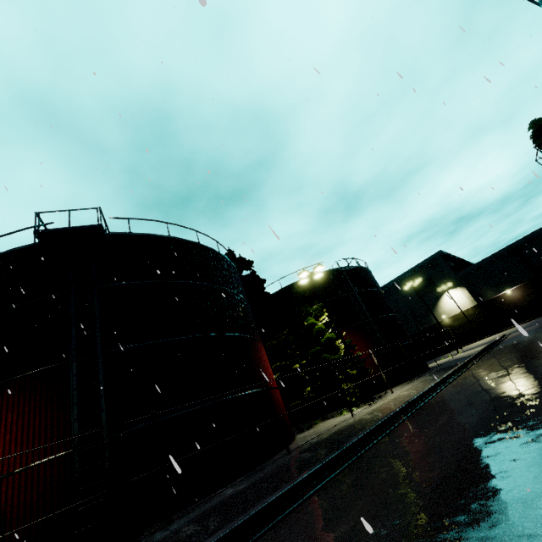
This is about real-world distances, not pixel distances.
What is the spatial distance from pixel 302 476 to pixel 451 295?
52.0 metres

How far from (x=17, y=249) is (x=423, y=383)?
24.4 m

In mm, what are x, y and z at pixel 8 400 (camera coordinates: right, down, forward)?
(-9430, 4632, 9719)

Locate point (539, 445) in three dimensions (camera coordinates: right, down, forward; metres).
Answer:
(4.06, 2.63, 4.09)

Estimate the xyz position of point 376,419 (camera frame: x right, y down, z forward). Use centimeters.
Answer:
(491, 693, 1263)

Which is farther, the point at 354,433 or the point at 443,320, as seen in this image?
the point at 443,320

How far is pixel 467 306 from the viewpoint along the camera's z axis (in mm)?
46312

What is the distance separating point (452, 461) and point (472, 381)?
890cm

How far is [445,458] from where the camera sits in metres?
4.98

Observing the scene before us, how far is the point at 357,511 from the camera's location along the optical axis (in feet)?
14.3

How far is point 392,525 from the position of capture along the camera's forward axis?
11.8ft

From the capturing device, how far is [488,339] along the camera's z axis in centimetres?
4175

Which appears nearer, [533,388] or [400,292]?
[533,388]

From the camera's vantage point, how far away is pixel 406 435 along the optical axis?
24.6ft

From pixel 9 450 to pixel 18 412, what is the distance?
1.14m

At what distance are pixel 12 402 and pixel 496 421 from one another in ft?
48.2

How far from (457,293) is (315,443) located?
4739 centimetres

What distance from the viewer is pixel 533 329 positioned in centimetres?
2447

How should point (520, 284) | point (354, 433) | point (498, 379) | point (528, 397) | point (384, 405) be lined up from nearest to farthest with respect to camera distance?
point (528, 397), point (498, 379), point (354, 433), point (384, 405), point (520, 284)

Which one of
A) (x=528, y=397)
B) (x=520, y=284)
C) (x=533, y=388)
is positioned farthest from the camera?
(x=520, y=284)

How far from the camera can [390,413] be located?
32.8 ft

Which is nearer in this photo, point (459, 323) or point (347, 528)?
point (347, 528)

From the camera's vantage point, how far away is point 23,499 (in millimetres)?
8430
